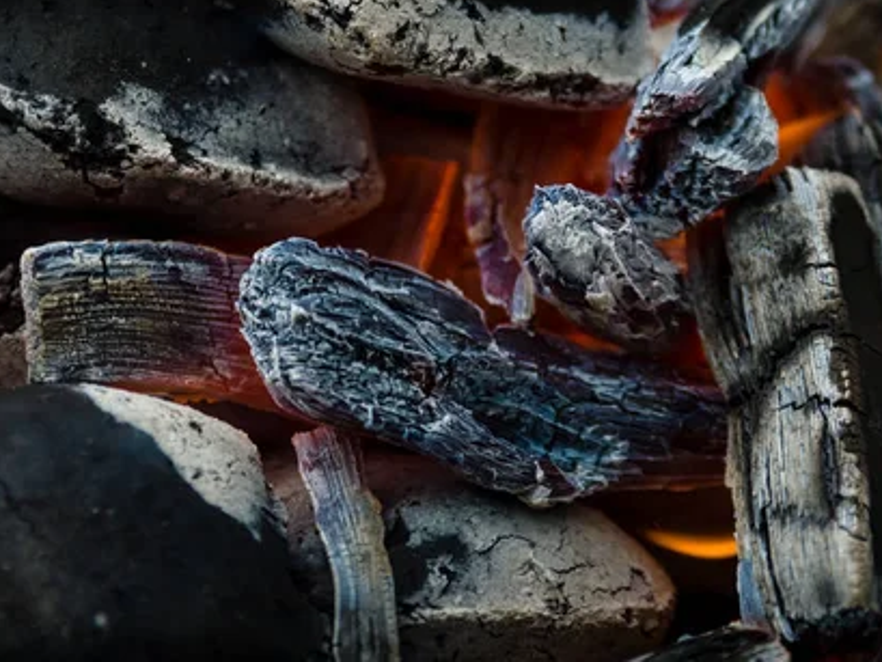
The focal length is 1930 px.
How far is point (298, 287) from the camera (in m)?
0.201
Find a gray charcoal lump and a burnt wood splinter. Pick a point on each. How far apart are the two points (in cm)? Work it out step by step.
Gray charcoal lump: pixel (123, 93), depth ≈ 21.0 cm
Burnt wood splinter: pixel (466, 382), depth ≈ 20.7 cm
Offset in the image plane ≈ 4.9 cm
Depth offset = 21.0 − 20.7 = 0.3 cm
Distance = √(offset in the image plane² + depth offset²) = √(4.9² + 0.3²) = 4.9 cm
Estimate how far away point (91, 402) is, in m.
0.193
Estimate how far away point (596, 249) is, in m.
0.205
